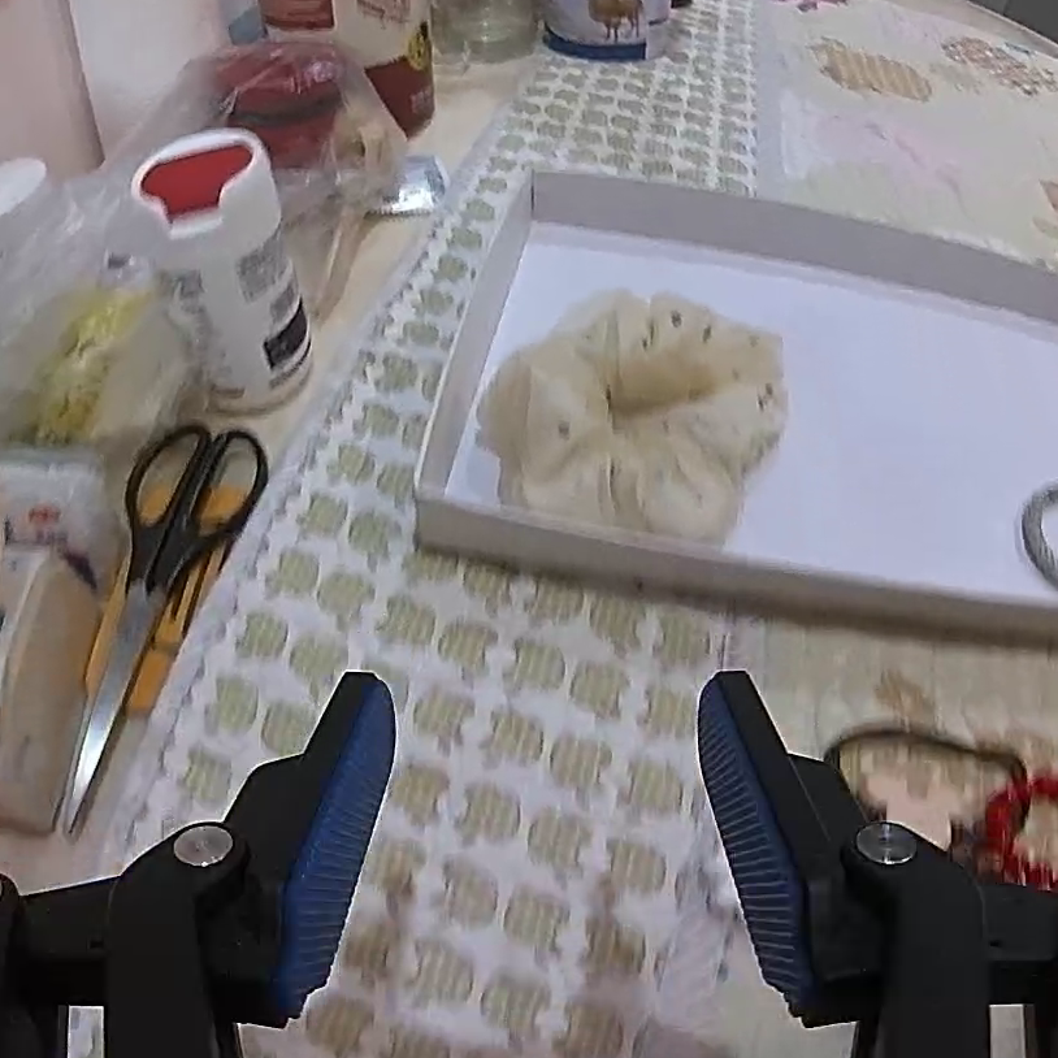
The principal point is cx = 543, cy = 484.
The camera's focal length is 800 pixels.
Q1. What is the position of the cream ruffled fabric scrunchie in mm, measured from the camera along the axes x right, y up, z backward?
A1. (33, 26, -289)

